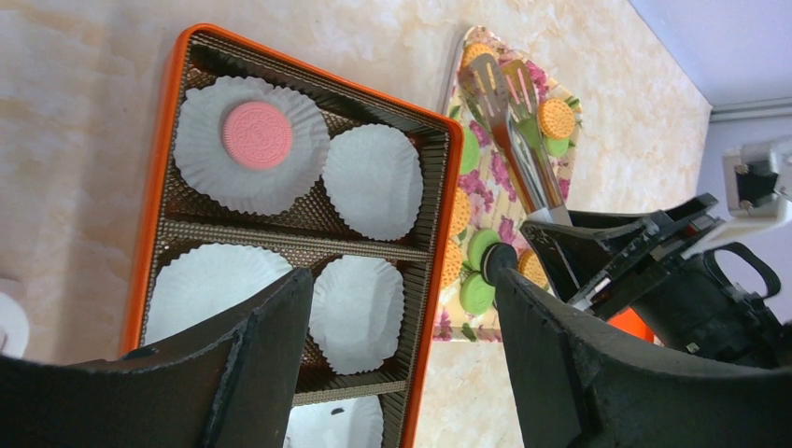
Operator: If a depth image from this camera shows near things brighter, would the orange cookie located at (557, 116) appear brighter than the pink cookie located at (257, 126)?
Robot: no
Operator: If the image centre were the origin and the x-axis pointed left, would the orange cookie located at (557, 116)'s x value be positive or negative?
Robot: negative
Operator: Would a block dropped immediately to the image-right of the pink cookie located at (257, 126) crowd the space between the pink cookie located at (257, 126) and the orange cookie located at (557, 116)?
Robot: yes
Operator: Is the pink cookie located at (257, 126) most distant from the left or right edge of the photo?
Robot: right
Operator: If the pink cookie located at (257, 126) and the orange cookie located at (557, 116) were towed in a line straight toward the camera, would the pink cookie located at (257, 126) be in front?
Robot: yes
